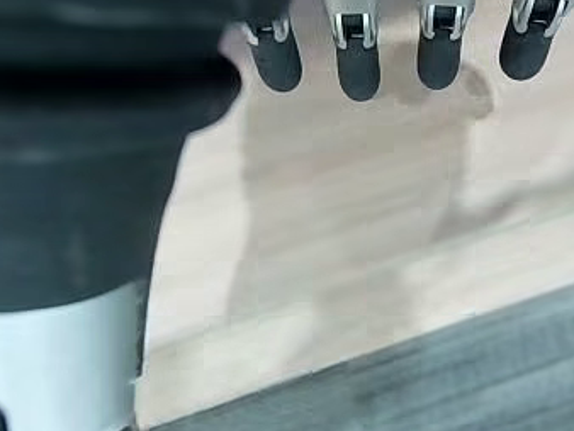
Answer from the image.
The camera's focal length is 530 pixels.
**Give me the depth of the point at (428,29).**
6.6 inches

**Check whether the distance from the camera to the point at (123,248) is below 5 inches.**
yes

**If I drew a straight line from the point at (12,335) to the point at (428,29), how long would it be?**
5.7 inches

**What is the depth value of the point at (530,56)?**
6.4 inches

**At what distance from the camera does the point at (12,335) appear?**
2.7 inches

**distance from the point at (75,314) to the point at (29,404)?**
0.7 inches

